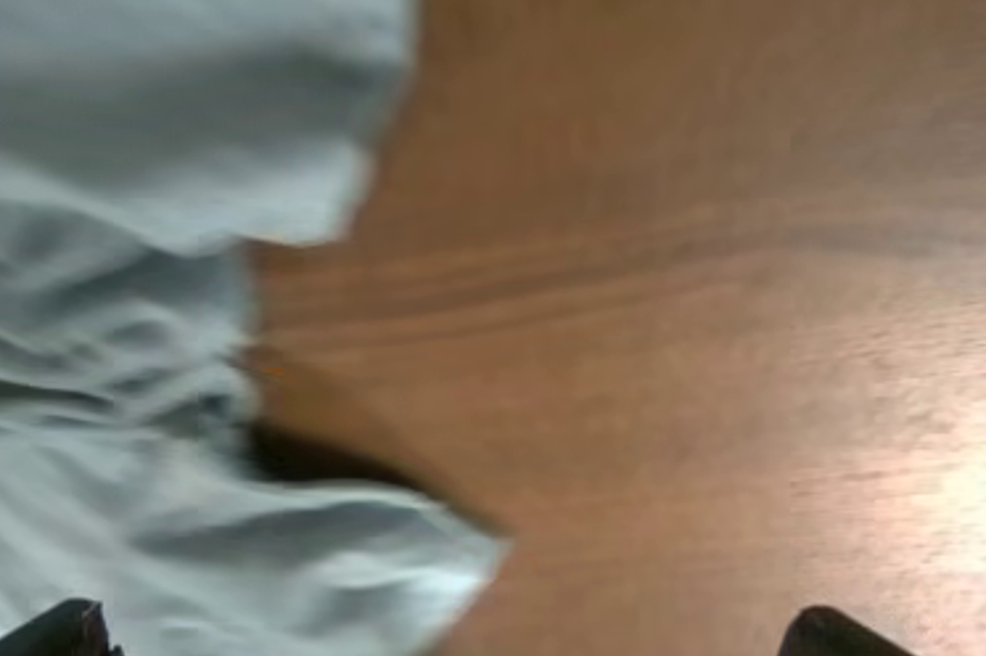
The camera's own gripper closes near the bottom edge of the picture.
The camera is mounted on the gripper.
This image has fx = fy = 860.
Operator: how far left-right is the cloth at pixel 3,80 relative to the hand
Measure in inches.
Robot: That's 5.5 inches to the left.
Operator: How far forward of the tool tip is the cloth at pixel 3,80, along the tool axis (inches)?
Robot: 8.1 inches or so.
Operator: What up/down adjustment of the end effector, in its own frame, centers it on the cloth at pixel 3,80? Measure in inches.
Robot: Go 1.3 inches up.
